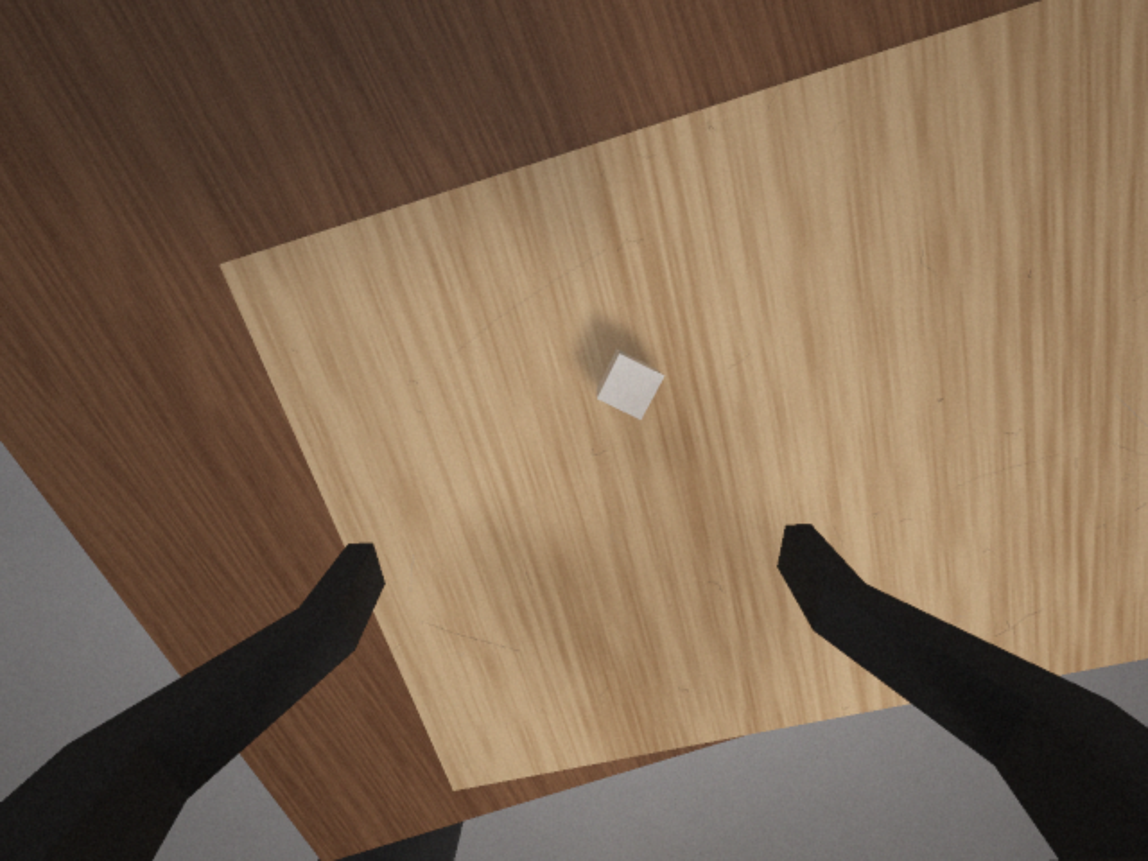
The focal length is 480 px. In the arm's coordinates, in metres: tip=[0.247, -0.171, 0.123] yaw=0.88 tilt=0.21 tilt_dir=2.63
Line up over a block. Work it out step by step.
Block: pixel (628, 384)
Spot straight below the gripper: (583, 437)
Gap right in the image: about 0.017 m
Gap up in the image: about 0.023 m
Image right, in the arm's axes = (cos(yaw), sin(yaw)) = (cos(0.88), sin(0.88)) = (0.637, 0.771)
Image up, in the arm's axes = (-sin(yaw), cos(yaw)) = (-0.771, 0.637)
Move = gap right * image right + gap up * image up = 0.017 * (0.637, 0.771) + 0.023 * (-0.771, 0.637) = (-0.007, 0.028) m
New position = tip + move = (0.247, -0.171) + (-0.007, 0.028) = (0.240, -0.143) m
Length of the move = sqrt((-0.007)^2 + 0.028^2) = 0.029 m
Lined up before moving (within 0.02 m)? 0.029 >= 0.02, so no
